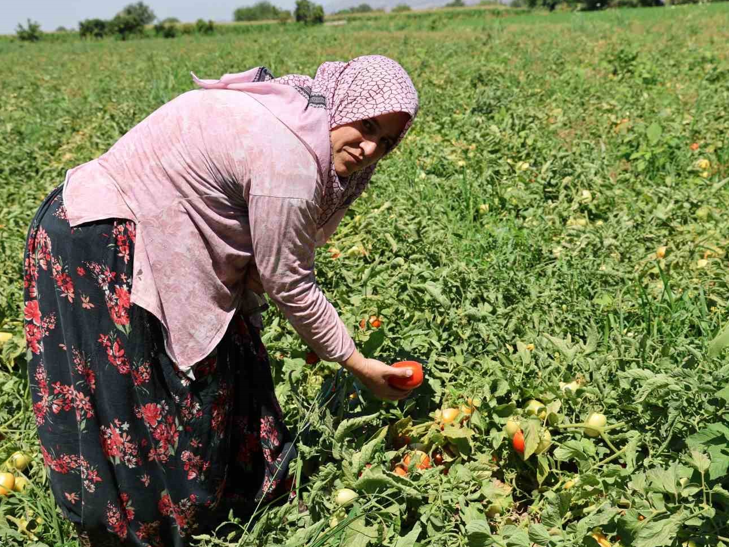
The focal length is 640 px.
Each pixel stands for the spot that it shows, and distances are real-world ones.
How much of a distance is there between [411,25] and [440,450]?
26369 mm

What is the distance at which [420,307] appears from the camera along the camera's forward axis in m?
2.43

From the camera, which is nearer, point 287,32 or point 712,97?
point 712,97

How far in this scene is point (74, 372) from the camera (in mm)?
1635

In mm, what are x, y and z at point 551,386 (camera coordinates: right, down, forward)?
(573, 347, 1955)

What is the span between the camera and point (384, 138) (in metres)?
1.51

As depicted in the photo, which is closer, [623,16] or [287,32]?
[623,16]

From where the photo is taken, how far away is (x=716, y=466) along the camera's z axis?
1.37 m

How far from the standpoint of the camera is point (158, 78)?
932 centimetres

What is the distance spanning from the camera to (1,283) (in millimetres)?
2958

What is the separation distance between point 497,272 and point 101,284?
5.48 ft

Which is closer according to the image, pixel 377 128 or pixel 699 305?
pixel 377 128

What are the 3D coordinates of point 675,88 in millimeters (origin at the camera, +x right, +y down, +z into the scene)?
(2892, -1718, 5900)

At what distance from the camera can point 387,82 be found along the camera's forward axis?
1417 mm

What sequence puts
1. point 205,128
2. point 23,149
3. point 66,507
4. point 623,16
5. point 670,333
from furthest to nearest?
1. point 623,16
2. point 23,149
3. point 670,333
4. point 66,507
5. point 205,128

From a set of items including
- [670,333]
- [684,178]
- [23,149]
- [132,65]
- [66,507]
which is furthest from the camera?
[132,65]

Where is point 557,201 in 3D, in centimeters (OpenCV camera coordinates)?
(110, -41, 365)

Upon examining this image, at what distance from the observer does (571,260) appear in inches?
111

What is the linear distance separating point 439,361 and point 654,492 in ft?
3.07

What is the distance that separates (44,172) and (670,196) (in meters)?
4.10

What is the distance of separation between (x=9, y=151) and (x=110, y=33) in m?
38.7

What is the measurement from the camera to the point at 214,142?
4.77ft

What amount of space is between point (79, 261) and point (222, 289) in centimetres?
33
